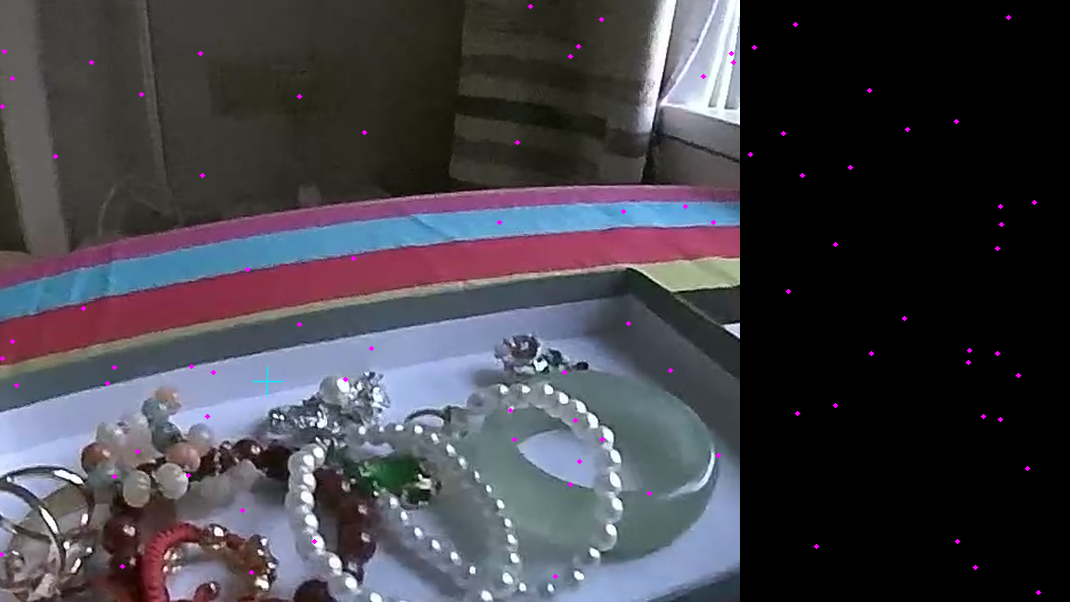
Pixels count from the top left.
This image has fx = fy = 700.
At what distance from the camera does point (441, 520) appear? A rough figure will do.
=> 20 centimetres.
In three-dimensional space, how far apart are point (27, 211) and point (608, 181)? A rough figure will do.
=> 86 centimetres.
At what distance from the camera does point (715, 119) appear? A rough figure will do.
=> 68 centimetres.
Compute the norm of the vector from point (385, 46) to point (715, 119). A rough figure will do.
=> 60 centimetres.
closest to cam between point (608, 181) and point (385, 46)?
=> Point (608, 181).
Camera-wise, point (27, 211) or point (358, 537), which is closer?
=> Point (358, 537).
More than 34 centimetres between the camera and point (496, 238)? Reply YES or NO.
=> YES.
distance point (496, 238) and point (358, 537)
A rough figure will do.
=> 31 centimetres.
